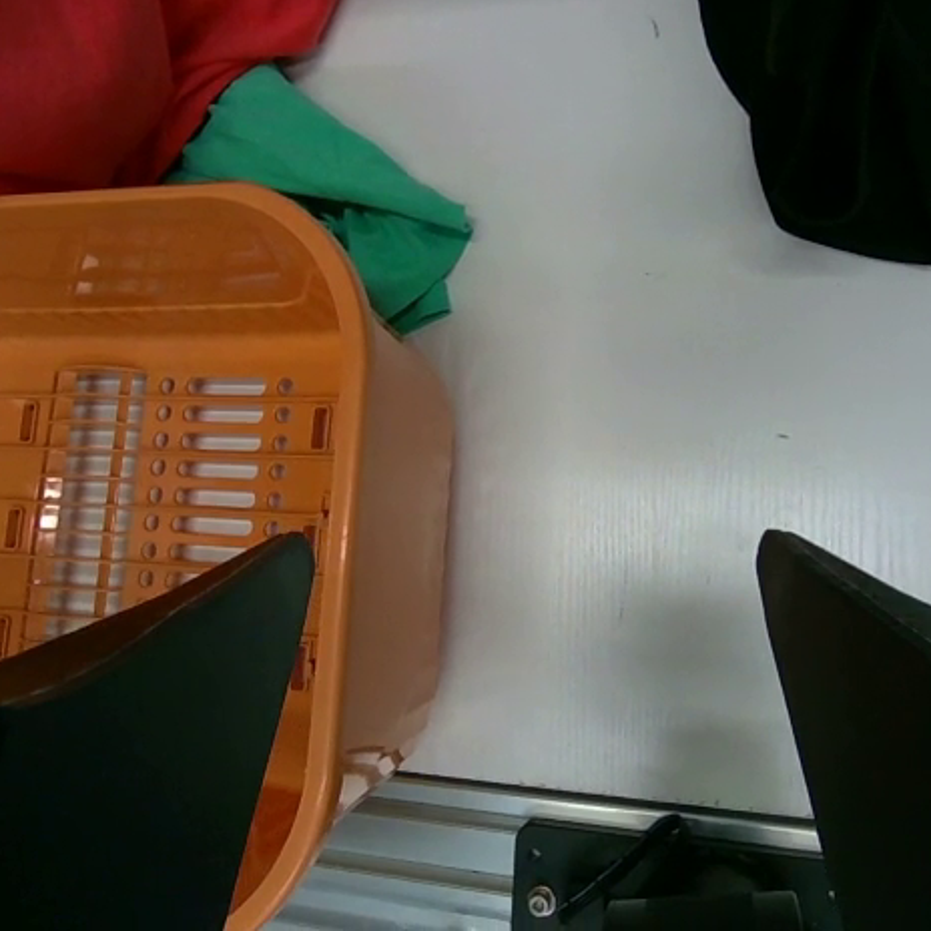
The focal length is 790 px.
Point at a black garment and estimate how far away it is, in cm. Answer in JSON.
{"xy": [853, 67], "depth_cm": 25.5}
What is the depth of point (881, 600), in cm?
10.5
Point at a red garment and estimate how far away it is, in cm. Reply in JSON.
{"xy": [43, 79], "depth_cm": 33.7}
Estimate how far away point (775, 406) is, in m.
0.396
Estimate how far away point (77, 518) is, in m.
0.454
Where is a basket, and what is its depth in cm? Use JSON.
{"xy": [149, 380], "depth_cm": 45.6}
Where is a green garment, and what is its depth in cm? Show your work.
Pixel: (404, 233)
Edges: (209, 117), (448, 272)
Span in pixels = √((448 − 209)² + (272 − 117)²) = 285 px
Real span ≈ 16.0 cm
Depth = focal length × real span ÷ span in pixels = 790 × 16.0 ÷ 285 = 44.4 cm
